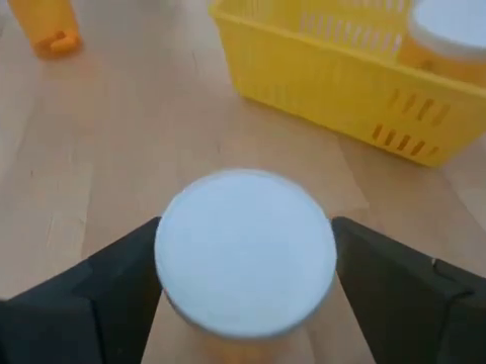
Would moving the gripper leftward in the image take it from the pill bottle @ (45, 16) toward the white cap @ (245, 247)?
=> no
Were the pill bottle @ (45, 16) dragged directly away from the gripper, would it drift left or right in this view?
=> left
Which of the white cap @ (245, 247) or the pill bottle @ (45, 16) could the wrist camera touch with a shorter straight move?
=> the white cap
Trimming the image from the bottom edge upward, which of the white cap @ (245, 247) or the pill bottle @ (45, 16) stays visible longer?
=> the pill bottle
